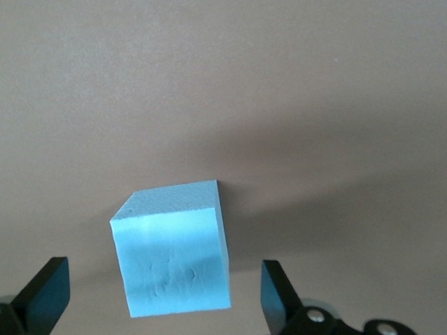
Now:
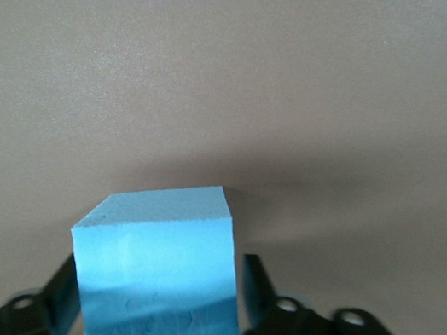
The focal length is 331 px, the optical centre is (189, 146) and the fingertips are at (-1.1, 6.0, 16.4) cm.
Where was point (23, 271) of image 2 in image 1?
[77, 250]
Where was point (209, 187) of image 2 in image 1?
[206, 181]
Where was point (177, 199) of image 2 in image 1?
[181, 193]
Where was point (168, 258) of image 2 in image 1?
[175, 236]
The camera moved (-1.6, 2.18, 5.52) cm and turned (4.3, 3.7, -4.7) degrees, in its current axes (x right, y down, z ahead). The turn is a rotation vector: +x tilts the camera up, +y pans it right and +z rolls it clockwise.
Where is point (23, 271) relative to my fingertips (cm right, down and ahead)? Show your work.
In image 1: (77, 250)
Lens distortion: small
With the camera's turn undone = (77, 250) rotated by (-4.3, -3.7, 4.7) degrees = (40, 270)
Parallax in x = 40 − 23 = 17 px
Pixels from centre = 40 − 189 = -149 px
Depth = (focal length × move right − pixels from centre × move ahead) ÷ parallax = (331 × (-1.6) − (-149) × 5.52) ÷ 17 = (-529.6 − (-822.48)) ÷ 17 = 292.88 ÷ 17 = 17.2 cm
Right of the camera = (x − centre x) × depth ÷ focal length = (23 − 189) × 17.2 ÷ 331 = -8.6 cm
Down from the camera = (y − centre y) × depth ÷ focal length = (271 − 146) × 17.2 ÷ 331 = 6.5 cm
From the fingertips = (right, down, depth) − fingertips = (-8.6, 6.5, 17.2) − (-1.1, 6.0, 16.4) = (-7.5, 0.5, 0.8) cm
Between the fingers? no
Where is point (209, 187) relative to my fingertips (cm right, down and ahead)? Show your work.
In image 1: (206, 181)
Lens distortion: small
With the camera's turn undone = (206, 181) rotated by (-4.3, -3.7, 4.7) degrees = (181, 207)
Parallax in x = 181 − 209 = -28 px
Pixels from centre = 181 − 189 = -8 px
Depth = (focal length × move right − pixels from centre × move ahead) ÷ parallax = (331 × (-1.6) − (-8) × 5.52) ÷ (-28) = (-529.6 − (-44.16)) ÷ (-28) = -485.44 ÷ (-28) = 17.3 cm
Right of the camera = (x − centre x) × depth ÷ focal length = (209 − 189) × 17.3 ÷ 331 = 1.0 cm
Down from the camera = (y − centre y) × depth ÷ focal length = (187 − 146) × 17.3 ÷ 331 = 2.1 cm
From the fingertips = (right, down, depth) − fingertips = (1.0, 2.1, 17.3) − (-1.1, 6.0, 16.4) = (2.1, -3.9, 0.9) cm
Between the fingers? no
